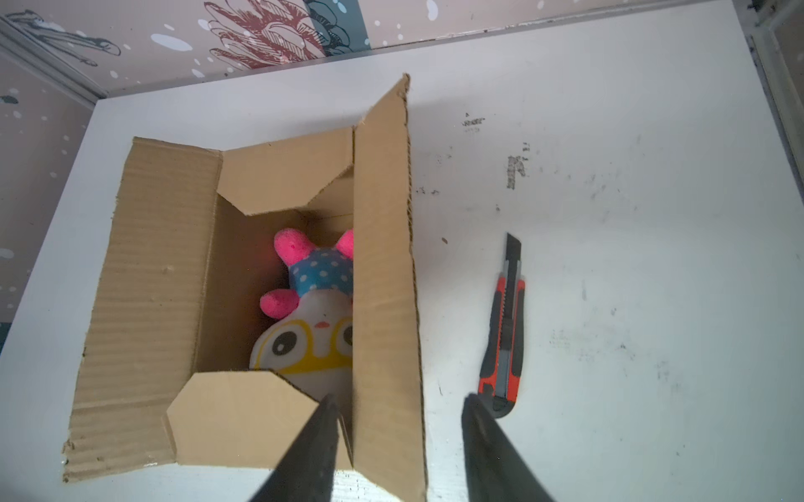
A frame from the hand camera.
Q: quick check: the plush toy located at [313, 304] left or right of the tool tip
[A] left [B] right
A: [A] left
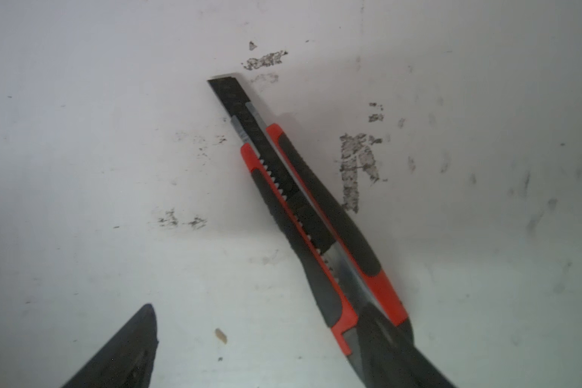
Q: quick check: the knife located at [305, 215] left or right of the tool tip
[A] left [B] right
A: [B] right
